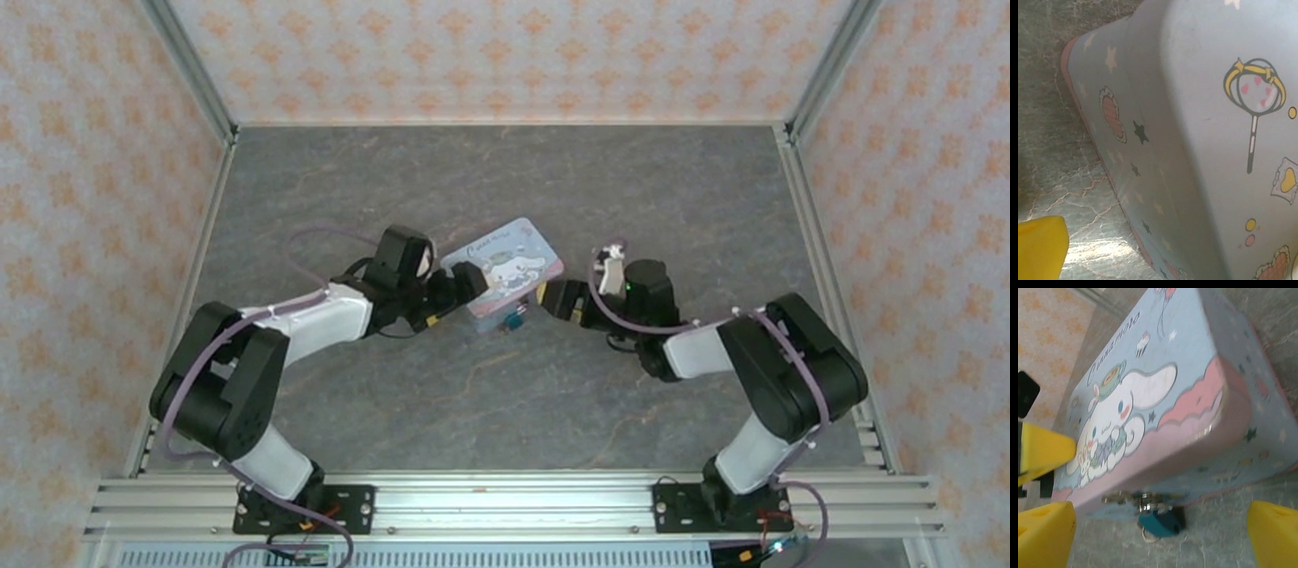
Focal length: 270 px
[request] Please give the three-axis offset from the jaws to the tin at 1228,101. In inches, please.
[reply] 0.3 in to the right, then 2.1 in up, then 0.7 in back
